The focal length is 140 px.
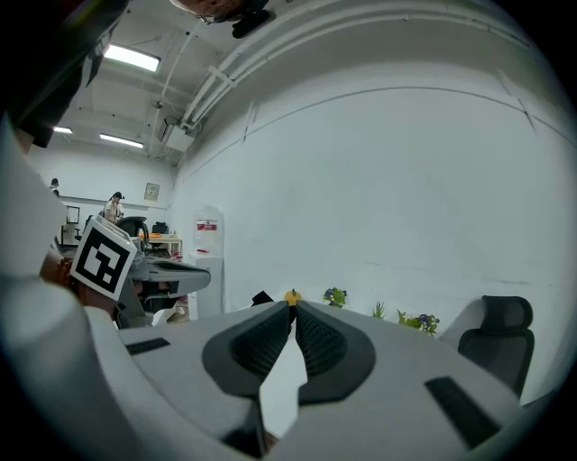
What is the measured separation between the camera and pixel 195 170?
224.8cm

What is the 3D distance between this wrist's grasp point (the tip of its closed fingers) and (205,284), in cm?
16.2

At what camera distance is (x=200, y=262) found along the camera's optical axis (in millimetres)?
1125

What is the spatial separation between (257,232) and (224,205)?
2.160ft

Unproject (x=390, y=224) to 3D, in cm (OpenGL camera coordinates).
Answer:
(47.3, 3.8, -55.1)

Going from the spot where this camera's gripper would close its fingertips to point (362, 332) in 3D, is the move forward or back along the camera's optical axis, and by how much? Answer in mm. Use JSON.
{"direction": "back", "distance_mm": 48}

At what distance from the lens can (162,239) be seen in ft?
7.15

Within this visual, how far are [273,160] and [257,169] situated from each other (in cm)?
19.0

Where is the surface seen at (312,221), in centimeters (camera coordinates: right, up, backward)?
(13.4, 6.4, -78.9)

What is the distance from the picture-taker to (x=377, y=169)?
1.953 ft

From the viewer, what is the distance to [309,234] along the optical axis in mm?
793

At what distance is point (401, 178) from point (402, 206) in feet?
0.47

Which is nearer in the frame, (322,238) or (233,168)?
(322,238)

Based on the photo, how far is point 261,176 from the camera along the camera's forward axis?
3.566 ft

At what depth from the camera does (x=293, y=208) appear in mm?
874

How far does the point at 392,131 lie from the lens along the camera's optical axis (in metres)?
0.54

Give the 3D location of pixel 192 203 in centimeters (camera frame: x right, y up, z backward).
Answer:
(-173.7, 53.4, -210.2)

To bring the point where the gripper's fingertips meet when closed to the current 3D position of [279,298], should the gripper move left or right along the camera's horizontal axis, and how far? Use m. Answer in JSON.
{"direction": "left", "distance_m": 0.059}

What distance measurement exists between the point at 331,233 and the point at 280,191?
47.6cm

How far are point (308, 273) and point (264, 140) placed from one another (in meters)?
1.21

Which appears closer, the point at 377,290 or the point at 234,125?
the point at 377,290

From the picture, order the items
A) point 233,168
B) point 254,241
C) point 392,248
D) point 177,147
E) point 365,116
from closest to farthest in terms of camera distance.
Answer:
point 392,248, point 365,116, point 254,241, point 233,168, point 177,147

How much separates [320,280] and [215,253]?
111.0cm

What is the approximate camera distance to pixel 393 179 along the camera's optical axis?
549mm

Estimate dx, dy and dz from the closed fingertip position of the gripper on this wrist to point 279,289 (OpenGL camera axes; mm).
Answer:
(-66, -336, -782)

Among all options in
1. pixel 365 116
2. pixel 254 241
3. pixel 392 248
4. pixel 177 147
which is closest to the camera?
pixel 392 248

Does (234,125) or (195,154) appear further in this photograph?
(195,154)
